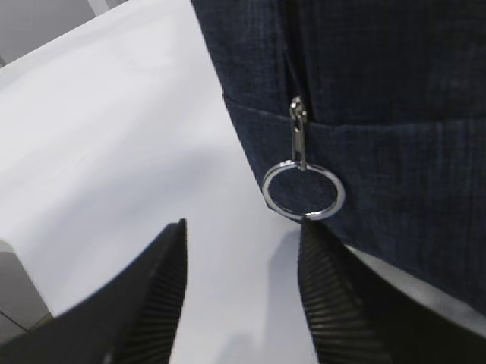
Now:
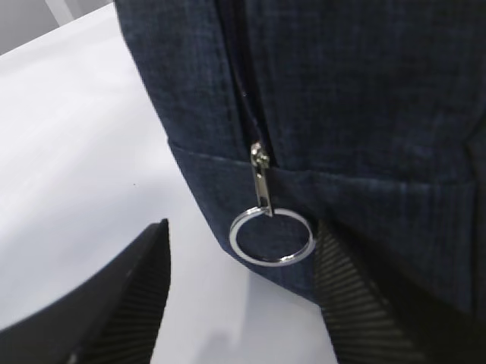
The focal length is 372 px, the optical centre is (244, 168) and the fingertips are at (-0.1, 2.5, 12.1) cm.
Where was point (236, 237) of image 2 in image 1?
[269, 188]
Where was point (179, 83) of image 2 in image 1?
[233, 37]
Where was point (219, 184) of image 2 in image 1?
[264, 138]
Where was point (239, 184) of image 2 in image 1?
[281, 139]
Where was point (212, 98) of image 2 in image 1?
[262, 51]
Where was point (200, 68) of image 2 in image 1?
[253, 22]
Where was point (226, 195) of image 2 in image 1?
[270, 148]
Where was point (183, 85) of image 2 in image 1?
[237, 39]
